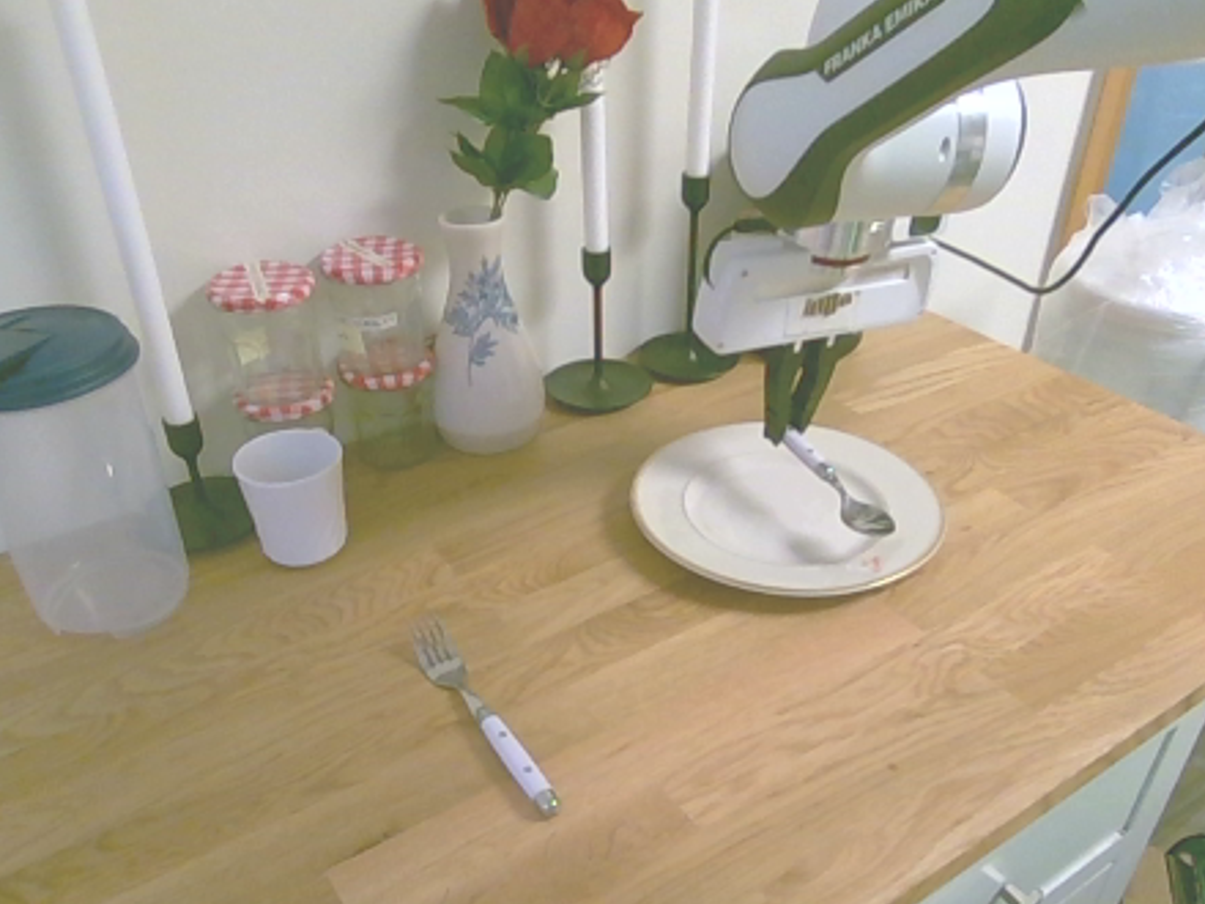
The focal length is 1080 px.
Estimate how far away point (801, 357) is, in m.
0.841
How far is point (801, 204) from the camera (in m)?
0.622
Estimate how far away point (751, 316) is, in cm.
78.7
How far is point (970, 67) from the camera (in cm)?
49.9
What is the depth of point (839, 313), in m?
0.821
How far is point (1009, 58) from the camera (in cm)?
49.2
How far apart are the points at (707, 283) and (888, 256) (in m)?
0.139
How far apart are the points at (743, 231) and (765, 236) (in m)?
0.022
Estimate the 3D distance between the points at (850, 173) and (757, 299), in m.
0.178
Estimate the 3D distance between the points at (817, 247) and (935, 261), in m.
0.121
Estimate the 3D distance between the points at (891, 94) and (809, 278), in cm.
25.6
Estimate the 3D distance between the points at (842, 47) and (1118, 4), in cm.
14.4
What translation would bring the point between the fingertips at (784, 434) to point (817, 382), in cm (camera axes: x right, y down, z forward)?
2.0, -3.8, -3.6
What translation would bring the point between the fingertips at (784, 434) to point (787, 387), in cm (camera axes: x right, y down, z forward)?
-0.7, -3.1, -4.6
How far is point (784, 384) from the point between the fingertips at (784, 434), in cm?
6.0
